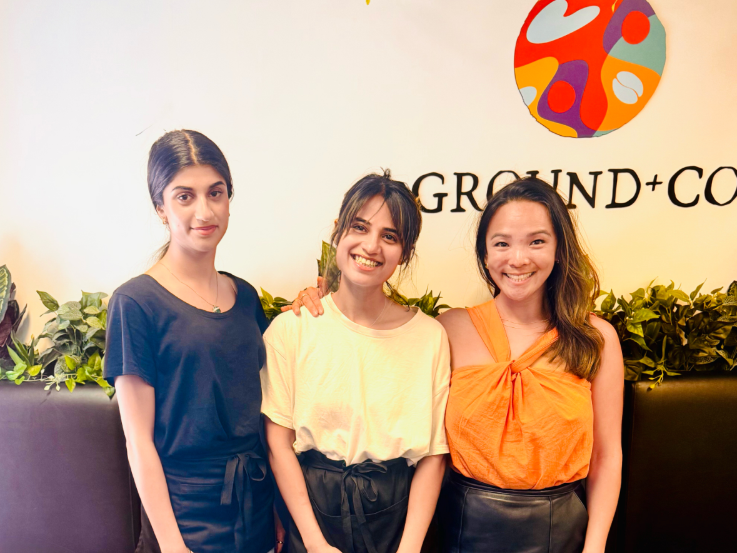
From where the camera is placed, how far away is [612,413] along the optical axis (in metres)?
1.43

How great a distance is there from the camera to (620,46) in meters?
1.82

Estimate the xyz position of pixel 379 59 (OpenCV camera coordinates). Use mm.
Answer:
(42, -813, 1781)

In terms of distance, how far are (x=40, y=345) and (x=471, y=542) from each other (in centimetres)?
175

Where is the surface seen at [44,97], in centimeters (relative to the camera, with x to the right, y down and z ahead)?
(-121, -67, 177)

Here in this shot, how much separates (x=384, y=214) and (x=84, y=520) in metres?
1.46

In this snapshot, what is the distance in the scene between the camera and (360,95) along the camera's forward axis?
1.80 m

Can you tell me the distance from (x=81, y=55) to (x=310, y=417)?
1.57 meters

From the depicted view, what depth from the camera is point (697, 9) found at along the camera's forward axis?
183 cm

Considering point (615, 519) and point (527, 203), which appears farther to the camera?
point (615, 519)

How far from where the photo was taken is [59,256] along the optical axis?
72.6 inches

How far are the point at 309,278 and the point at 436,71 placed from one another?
0.93m

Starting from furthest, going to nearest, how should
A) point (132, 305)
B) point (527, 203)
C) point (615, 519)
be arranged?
point (615, 519), point (527, 203), point (132, 305)

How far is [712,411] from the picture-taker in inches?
66.1

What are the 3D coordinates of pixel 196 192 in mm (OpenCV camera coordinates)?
(-446, -218, 1231)

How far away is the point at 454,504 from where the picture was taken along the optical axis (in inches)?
55.3

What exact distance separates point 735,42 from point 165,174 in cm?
217

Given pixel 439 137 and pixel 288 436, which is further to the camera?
pixel 439 137

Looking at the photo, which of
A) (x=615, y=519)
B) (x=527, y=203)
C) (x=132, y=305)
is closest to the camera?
(x=132, y=305)

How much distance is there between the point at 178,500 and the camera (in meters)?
1.25

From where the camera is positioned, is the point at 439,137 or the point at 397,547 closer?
the point at 397,547

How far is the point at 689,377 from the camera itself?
169cm

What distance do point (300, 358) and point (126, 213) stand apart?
1.01 m
